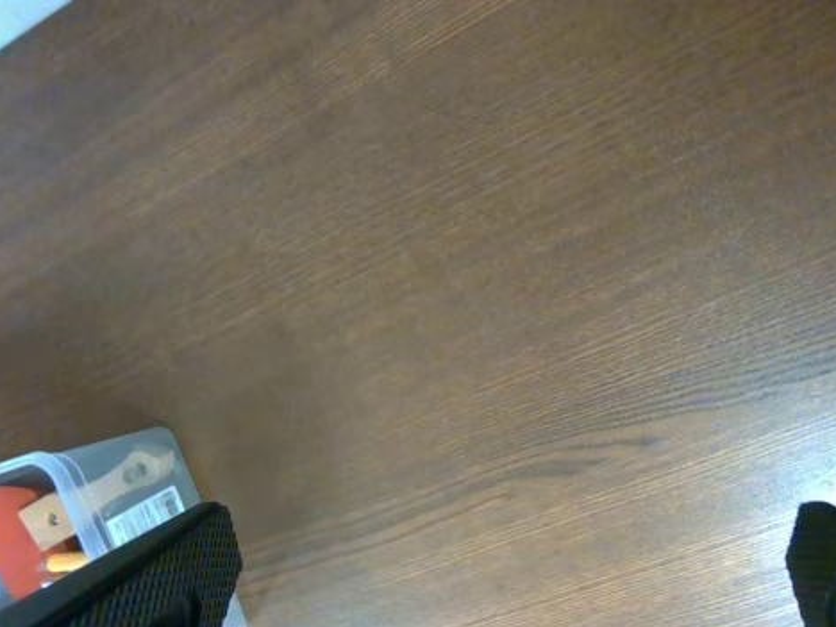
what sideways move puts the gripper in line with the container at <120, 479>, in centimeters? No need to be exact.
Left: 23cm.
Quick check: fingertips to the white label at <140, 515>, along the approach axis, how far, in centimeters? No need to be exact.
20cm.
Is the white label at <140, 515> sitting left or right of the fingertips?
Left.
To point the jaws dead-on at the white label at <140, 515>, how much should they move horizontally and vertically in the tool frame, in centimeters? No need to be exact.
Left: 22cm, down: 18cm.
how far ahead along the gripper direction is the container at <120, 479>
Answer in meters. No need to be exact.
0.20m.
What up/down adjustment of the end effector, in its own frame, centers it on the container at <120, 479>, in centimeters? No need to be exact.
Down: 16cm.
